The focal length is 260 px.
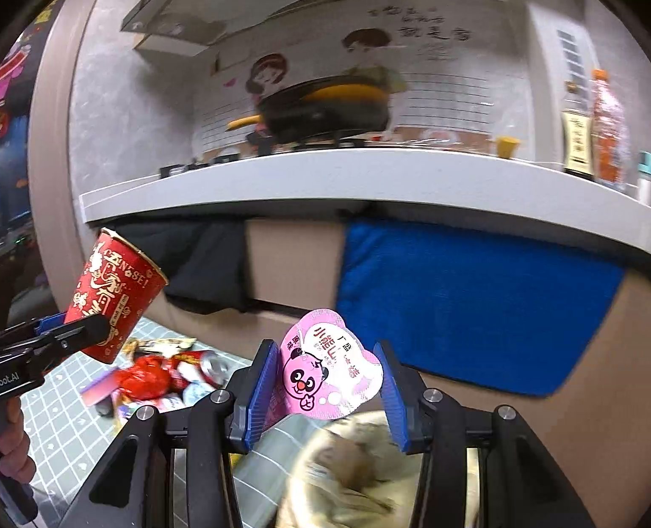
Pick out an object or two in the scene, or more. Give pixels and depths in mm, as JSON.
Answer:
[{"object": "cup", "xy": [115, 295], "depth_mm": 118}, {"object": "crushed can", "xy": [200, 369], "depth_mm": 369}, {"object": "pink wrapper", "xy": [327, 369], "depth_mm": 103}, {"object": "round tan bin", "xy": [361, 479], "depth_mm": 241}]

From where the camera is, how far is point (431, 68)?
0.594 metres

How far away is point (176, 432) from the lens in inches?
2.31

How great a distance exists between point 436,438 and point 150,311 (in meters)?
0.770

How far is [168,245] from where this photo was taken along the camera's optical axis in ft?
1.410

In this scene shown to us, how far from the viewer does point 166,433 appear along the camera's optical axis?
5.8cm

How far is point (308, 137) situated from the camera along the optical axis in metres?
0.532

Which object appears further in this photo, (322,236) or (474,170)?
(322,236)

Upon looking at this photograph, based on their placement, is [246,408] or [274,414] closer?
[246,408]

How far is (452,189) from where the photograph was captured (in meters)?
0.217

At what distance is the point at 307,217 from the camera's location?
0.323m

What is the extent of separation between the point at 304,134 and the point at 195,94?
0.905m

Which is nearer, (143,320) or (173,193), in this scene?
(173,193)

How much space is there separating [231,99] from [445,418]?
120.9 cm

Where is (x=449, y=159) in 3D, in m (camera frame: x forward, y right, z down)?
(0.208, 0.114, -0.098)

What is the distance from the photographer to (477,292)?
0.255m

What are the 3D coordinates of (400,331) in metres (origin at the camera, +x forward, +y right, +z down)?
(0.310, 0.094, 0.084)

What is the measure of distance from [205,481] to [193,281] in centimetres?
42.8
